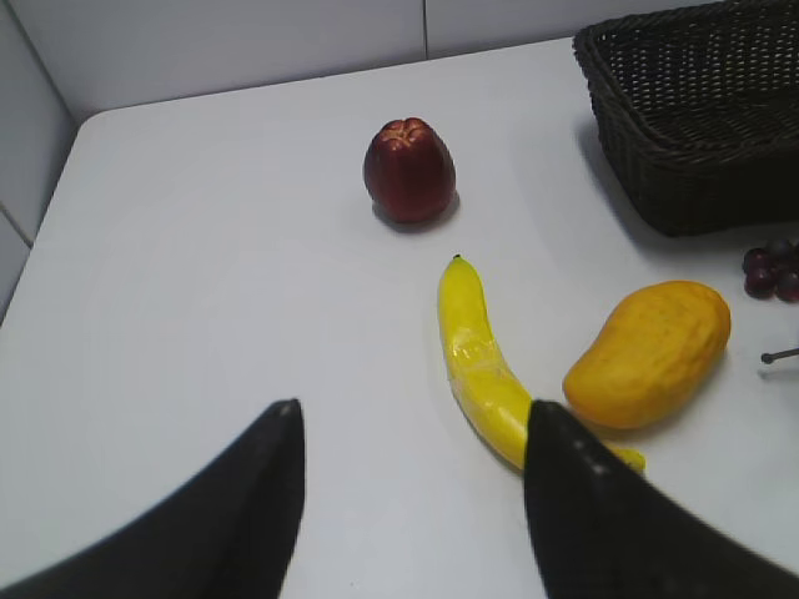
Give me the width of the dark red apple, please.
About 71 millimeters across.
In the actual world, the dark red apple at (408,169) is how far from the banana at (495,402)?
That's roughly 200 millimeters.
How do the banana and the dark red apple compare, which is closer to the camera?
The banana is nearer the lens.
